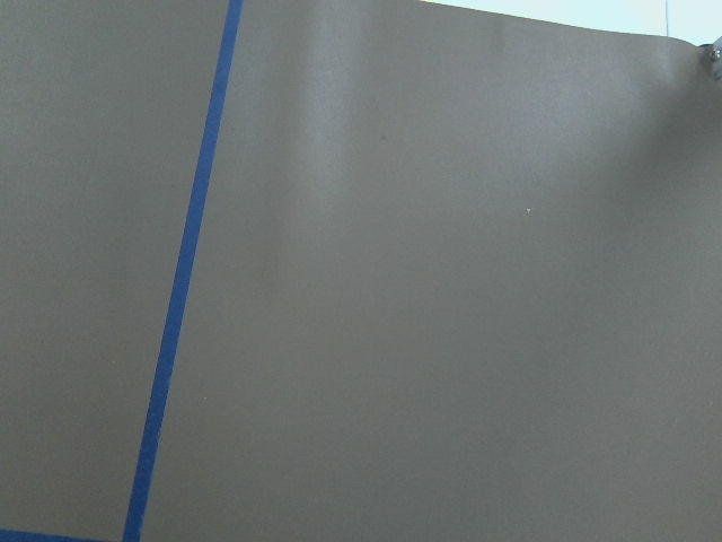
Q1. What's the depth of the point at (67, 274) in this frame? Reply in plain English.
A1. From the viewpoint of this photo, the point at (67, 274) is 33.6 cm away.

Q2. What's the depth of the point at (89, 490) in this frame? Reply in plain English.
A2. From the viewpoint of this photo, the point at (89, 490) is 31.2 cm away.

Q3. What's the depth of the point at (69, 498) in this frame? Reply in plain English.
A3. From the viewpoint of this photo, the point at (69, 498) is 31.0 cm away.

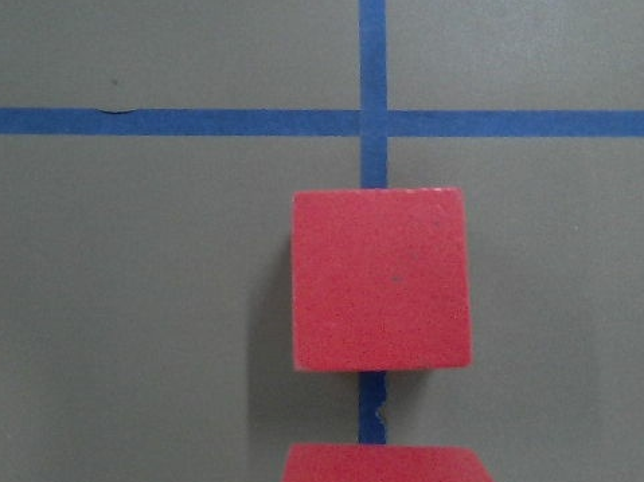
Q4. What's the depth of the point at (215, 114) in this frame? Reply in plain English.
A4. From the viewpoint of this photo, the point at (215, 114) is 23.0 cm away.

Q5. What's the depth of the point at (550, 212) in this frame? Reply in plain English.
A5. From the viewpoint of this photo, the point at (550, 212) is 22.5 cm away.

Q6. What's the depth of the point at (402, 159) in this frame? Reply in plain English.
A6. From the viewpoint of this photo, the point at (402, 159) is 22.7 cm away.

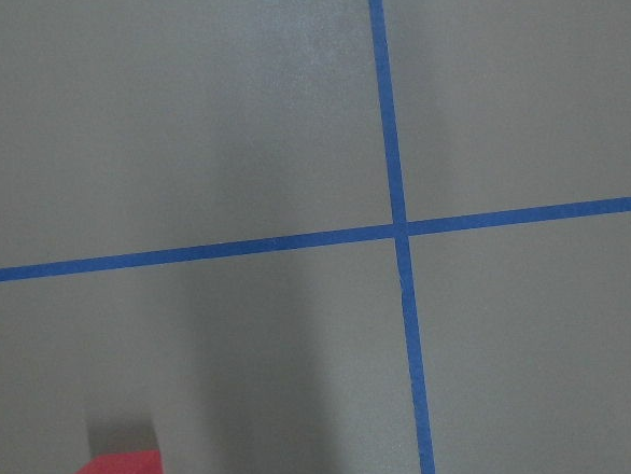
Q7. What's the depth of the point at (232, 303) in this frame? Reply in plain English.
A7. From the viewpoint of this photo, the point at (232, 303) is 37.4 cm away.

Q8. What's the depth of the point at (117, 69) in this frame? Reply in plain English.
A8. From the viewpoint of this photo, the point at (117, 69) is 38.1 cm away.

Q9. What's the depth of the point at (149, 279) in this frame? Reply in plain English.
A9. From the viewpoint of this photo, the point at (149, 279) is 37.8 cm away.

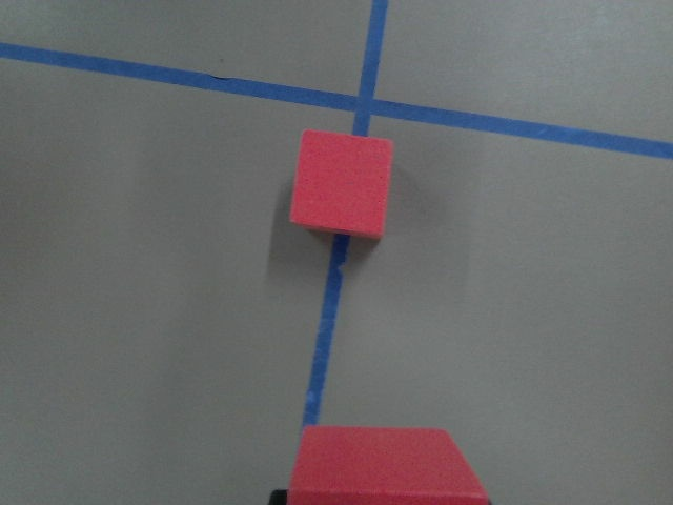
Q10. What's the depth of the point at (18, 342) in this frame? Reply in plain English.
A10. From the viewpoint of this photo, the point at (18, 342) is 32.4 cm away.

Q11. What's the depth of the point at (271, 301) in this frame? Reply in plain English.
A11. From the viewpoint of this photo, the point at (271, 301) is 30.9 cm away.

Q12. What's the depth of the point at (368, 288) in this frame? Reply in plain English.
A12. From the viewpoint of this photo, the point at (368, 288) is 30.3 cm away.

